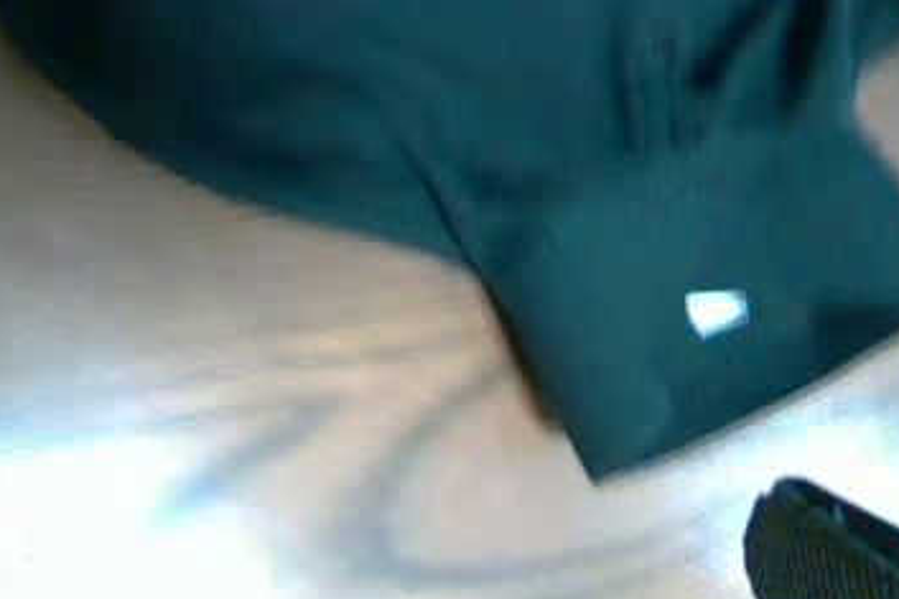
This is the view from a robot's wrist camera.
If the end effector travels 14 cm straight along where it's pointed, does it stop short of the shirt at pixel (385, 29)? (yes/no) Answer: Yes
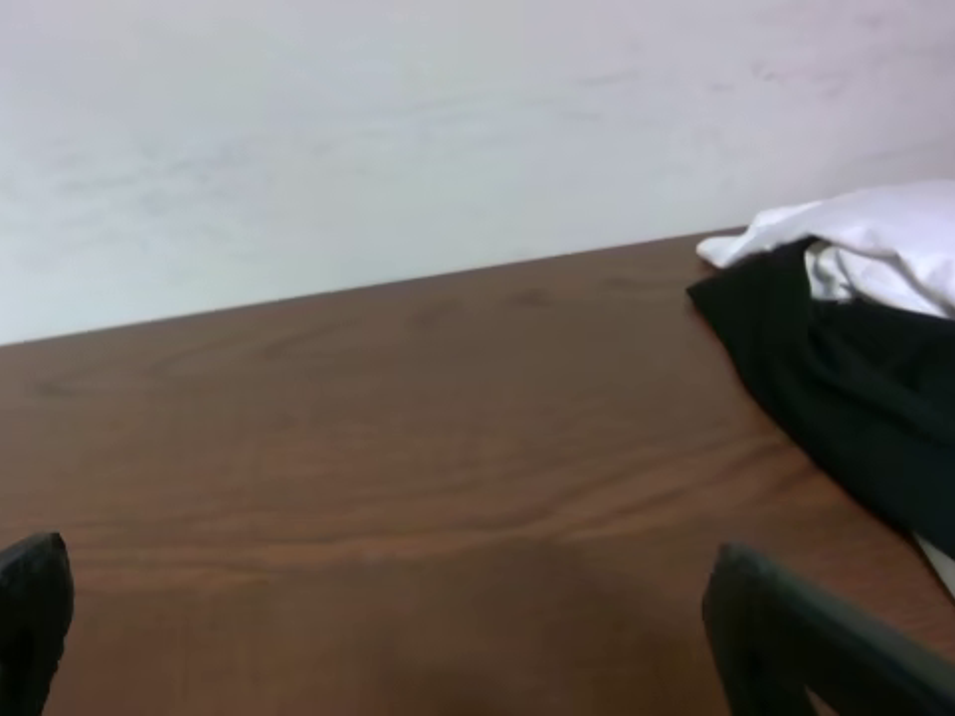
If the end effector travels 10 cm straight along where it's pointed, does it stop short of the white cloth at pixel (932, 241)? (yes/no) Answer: Yes
